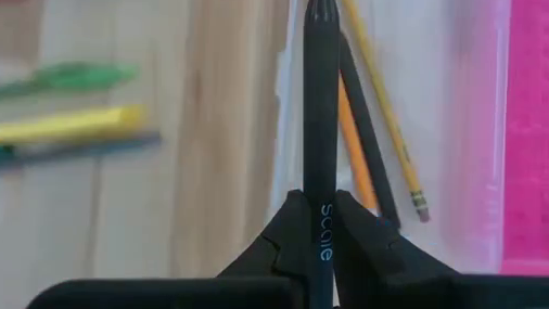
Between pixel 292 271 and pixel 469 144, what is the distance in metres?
0.207

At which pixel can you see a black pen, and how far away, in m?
(321, 89), 0.093 m

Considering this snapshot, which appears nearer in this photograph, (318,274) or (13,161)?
(318,274)

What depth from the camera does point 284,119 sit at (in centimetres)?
22.6

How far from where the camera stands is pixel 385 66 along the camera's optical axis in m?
0.232

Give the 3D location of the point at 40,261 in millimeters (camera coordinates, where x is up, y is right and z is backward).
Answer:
(-62, -135, -207)

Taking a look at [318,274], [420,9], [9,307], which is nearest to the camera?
[318,274]

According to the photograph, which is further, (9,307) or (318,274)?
(9,307)

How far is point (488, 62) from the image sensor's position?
0.217 meters

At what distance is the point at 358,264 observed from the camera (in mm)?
68

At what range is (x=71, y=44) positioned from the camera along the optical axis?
21.5 centimetres

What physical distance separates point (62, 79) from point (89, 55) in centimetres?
2.2

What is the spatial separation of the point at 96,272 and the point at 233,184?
9.5 centimetres

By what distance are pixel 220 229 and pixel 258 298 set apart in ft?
0.618

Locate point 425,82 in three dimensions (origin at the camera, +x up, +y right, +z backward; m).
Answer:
(0.048, 0.102, -0.234)

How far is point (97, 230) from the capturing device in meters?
0.211

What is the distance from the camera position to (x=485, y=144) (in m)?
0.215

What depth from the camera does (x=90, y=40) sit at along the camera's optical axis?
0.216m
